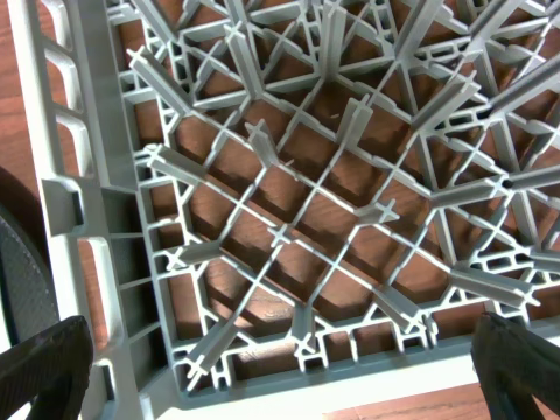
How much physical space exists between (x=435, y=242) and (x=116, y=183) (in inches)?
8.58

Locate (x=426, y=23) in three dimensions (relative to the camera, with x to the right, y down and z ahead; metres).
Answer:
(0.085, -0.108, 0.217)

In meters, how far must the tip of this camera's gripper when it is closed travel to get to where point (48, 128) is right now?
0.17

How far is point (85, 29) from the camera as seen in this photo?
0.807ft

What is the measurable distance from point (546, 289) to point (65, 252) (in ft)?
0.98

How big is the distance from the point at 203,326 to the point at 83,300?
0.09m

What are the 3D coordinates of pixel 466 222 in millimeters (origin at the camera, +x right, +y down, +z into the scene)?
(130, 9, 262)

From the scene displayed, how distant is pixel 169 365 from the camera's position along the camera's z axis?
0.854 ft

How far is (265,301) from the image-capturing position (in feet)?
0.90

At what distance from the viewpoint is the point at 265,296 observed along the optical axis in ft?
0.90

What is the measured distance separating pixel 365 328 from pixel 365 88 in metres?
0.17

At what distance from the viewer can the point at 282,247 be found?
27.5cm

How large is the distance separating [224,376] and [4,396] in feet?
0.71

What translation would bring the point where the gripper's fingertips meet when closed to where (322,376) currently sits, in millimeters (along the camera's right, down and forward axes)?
(28, 75, 154)

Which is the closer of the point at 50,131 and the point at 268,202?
the point at 50,131

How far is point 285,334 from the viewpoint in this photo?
0.865 ft

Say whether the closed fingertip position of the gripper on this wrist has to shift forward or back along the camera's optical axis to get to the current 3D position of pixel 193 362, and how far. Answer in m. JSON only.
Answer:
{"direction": "forward", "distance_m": 0.091}

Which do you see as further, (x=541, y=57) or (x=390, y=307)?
(x=541, y=57)

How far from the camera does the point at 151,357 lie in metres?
0.25

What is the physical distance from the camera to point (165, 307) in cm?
26.6

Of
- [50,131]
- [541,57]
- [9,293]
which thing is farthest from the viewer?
[9,293]

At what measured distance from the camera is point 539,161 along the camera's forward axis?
257 mm

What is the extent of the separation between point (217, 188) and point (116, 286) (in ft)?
0.30

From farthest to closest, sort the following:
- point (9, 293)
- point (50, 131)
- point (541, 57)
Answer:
1. point (9, 293)
2. point (541, 57)
3. point (50, 131)

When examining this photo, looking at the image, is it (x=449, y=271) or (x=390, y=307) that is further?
(x=449, y=271)

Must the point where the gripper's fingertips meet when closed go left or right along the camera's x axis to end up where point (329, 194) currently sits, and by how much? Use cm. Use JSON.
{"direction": "right", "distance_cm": 3.4}

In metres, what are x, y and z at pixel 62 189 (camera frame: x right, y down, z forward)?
(-0.114, -0.011, 0.198)
